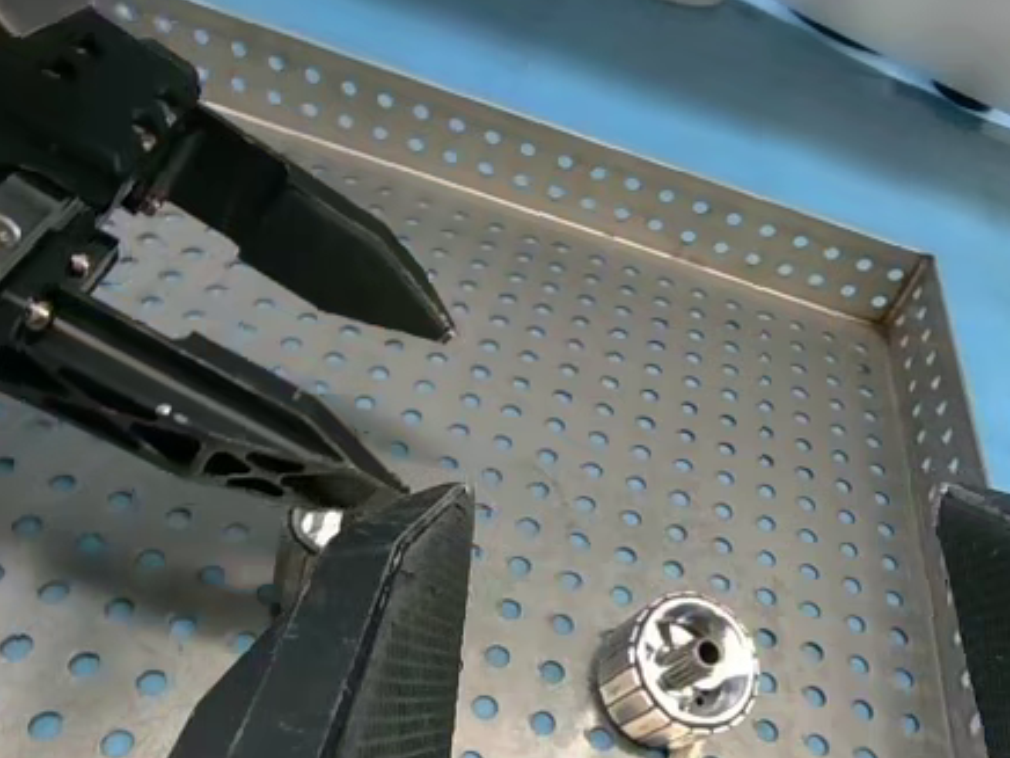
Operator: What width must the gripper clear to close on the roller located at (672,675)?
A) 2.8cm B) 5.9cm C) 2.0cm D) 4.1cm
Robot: D
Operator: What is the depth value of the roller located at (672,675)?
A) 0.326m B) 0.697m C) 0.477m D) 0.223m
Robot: D
